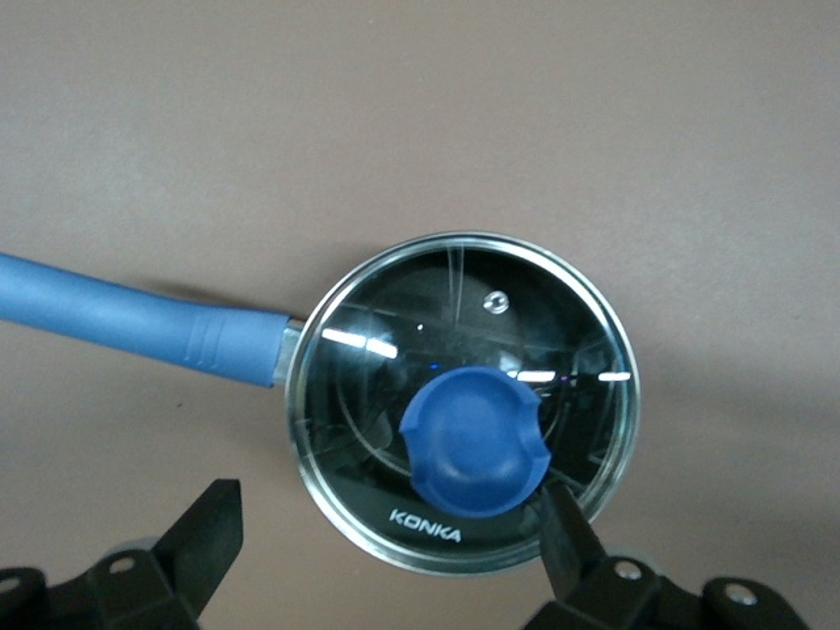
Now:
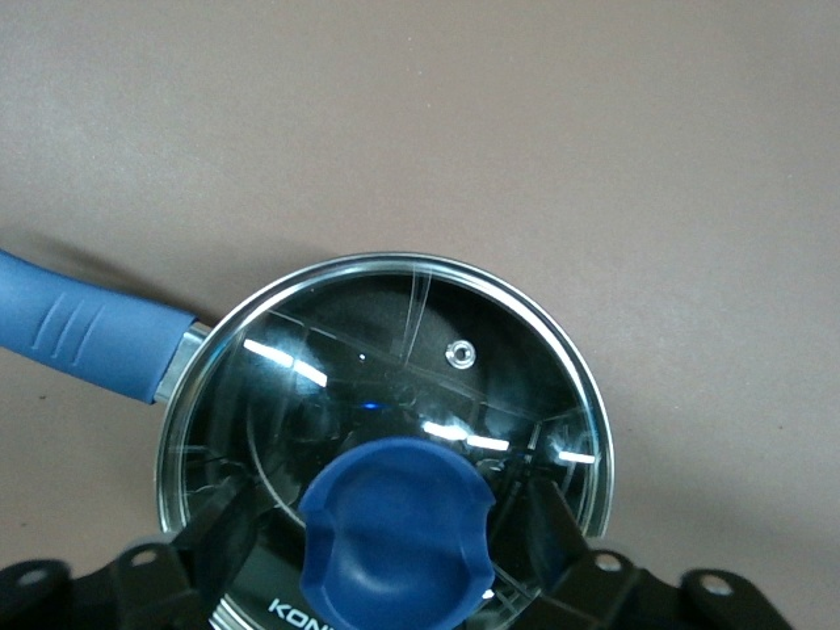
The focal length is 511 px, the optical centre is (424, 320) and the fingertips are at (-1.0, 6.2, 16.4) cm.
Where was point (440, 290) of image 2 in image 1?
[471, 257]
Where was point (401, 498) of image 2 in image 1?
[472, 409]
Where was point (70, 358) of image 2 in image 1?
[211, 362]
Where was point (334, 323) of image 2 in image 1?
[391, 302]
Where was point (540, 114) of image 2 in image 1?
[527, 90]
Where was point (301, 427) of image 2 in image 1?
[385, 383]
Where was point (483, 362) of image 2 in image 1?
[517, 307]
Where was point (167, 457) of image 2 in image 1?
[295, 429]
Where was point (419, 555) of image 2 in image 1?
[492, 449]
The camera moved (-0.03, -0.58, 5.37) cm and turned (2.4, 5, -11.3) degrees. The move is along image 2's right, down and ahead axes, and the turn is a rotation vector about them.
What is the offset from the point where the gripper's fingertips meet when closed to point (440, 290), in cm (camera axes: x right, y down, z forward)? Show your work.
Match in image 1: (471, 257)
Lens distortion: small
Without the rotation = (471, 257) rotated by (-2.4, -5, 11.3) degrees = (436, 285)
Shift in y = 285 − 290 = -5 px, too small to triangulate
Depth ≈ 19.7 cm
Right of the camera = (x − centre x) × depth ÷ focal length = (440 − 424) × 19.7 ÷ 511 = 0.6 cm
Down from the camera = (y − centre y) × depth ÷ focal length = (290 − 320) × 19.7 ÷ 511 = -1.2 cm
From the fingertips = (right, down, depth) − fingertips = (0.6, -1.2, 19.7) − (-1.0, 6.2, 16.4) = (1.6, -7.4, 3.3) cm
Between the fingers? no
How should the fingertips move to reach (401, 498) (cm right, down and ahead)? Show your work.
Match in image 1: (472, 409)
Lens distortion: small
Without the rotation = (472, 409) rotated by (-2.4, -5, 11.3) degrees = (407, 434)
Shift in y = 434 − 498 = -64 px
Pixels from centre = 434 − 320 = 114 px
Depth = (focal length × move down − pixels from centre × move ahead) ÷ shift = (511 × (-0.58) − 114 × 5.37) ÷ (-64) = (-296.38 − 612.18) ÷ (-64) = -908.56 ÷ (-64) = 14.2 cm
Right of the camera = (x − centre x) × depth ÷ focal length = (401 − 424) × 14.2 ÷ 511 = -0.6 cm
Down from the camera = (y − centre y) × depth ÷ focal length = (498 − 320) × 14.2 ÷ 511 = 4.9 cm
From the fingertips = (right, down, depth) − fingertips = (-0.6, 4.9, 14.2) − (-1.0, 6.2, 16.4) = (0.4, -1.3, -2.2) cm
Between the fingers? maybe
